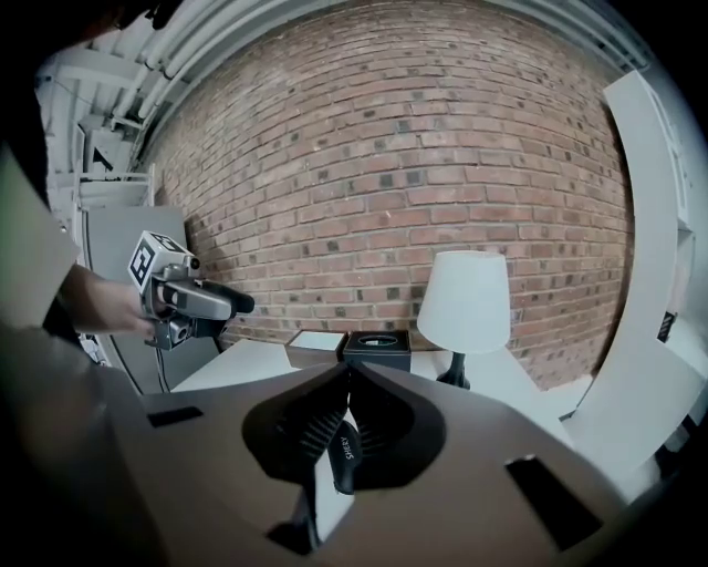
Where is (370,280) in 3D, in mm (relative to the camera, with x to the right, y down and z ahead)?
(55, -2, 560)

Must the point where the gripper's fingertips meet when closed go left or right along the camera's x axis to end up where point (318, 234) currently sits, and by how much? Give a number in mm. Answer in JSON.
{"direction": "left", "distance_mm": 116}

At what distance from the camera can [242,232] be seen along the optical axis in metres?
0.633

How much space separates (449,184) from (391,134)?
24.0 cm

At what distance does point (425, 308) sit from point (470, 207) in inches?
13.84

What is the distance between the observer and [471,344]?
10.33 inches

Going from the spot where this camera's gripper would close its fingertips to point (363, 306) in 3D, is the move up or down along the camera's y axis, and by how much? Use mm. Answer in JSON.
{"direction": "down", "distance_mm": 36}

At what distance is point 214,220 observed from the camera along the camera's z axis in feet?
2.170

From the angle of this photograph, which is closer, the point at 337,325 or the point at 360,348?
the point at 360,348

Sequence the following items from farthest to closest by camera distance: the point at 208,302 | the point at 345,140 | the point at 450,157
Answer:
the point at 345,140 → the point at 450,157 → the point at 208,302

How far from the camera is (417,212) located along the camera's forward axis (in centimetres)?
46.9

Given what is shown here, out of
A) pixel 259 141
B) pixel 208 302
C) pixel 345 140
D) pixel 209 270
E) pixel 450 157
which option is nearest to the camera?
pixel 208 302

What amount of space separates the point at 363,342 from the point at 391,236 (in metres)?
0.355

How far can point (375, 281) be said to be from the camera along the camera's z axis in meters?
0.556

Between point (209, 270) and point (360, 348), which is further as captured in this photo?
point (209, 270)

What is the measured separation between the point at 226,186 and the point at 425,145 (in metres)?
0.826

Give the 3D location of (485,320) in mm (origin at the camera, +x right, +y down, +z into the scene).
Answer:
(238, 71, 254)

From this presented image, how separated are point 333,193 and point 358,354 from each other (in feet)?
1.708

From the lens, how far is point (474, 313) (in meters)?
0.263

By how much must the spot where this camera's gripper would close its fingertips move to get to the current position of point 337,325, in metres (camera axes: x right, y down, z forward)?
(-0.054, 0.116, 0.526)

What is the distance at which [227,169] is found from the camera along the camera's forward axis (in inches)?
22.62

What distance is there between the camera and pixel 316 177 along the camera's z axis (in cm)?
50.7

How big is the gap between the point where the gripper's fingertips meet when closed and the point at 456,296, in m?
0.269

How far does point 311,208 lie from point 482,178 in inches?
22.34

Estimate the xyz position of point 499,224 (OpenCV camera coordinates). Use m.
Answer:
(0.460, -0.180, 0.415)

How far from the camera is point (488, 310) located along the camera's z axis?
9.93 inches
